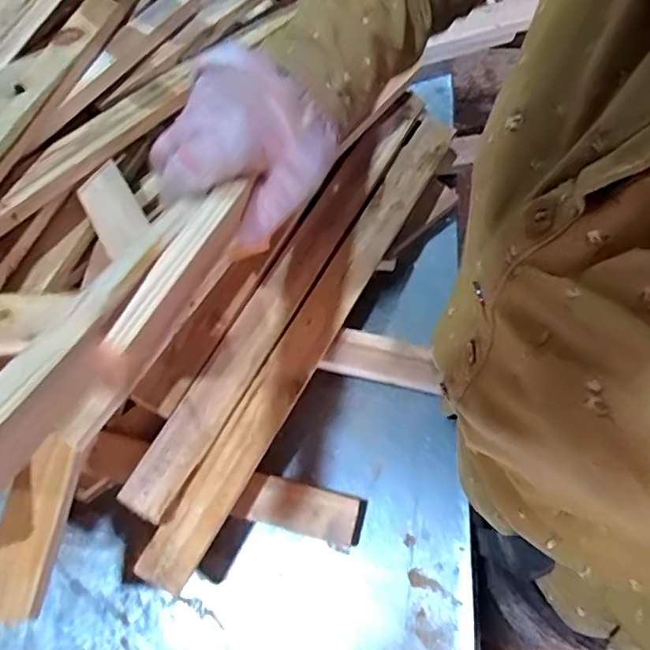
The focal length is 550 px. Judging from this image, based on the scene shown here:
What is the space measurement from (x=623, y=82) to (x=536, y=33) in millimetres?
57

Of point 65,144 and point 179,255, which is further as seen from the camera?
point 65,144

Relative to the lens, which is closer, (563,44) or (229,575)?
(563,44)

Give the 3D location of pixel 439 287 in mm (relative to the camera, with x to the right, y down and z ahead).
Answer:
(122, -40, 586)

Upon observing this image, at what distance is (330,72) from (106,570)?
44.8cm

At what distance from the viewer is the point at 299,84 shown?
310mm

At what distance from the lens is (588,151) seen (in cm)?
19.7

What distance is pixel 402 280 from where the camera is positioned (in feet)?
1.914

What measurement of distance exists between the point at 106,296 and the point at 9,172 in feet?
0.869

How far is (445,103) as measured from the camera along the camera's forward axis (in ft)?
2.185

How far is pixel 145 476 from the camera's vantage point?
42.6 cm

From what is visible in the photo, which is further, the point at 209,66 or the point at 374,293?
the point at 374,293

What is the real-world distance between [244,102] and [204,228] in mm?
75

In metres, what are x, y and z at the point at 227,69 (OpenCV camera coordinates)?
(-0.055, -0.143, 0.309)

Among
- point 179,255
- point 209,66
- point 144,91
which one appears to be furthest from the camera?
point 144,91

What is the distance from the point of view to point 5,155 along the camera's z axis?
423 mm

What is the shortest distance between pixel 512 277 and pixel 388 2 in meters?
0.207

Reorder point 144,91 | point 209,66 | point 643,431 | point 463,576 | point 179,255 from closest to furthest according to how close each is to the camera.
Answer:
point 643,431
point 179,255
point 209,66
point 463,576
point 144,91

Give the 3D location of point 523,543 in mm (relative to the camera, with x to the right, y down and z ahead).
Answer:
(143, 158, 398)

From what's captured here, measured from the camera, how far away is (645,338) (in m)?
0.170

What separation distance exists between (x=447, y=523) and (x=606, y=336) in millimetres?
358

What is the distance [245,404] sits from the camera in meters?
0.466

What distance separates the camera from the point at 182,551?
0.420 metres
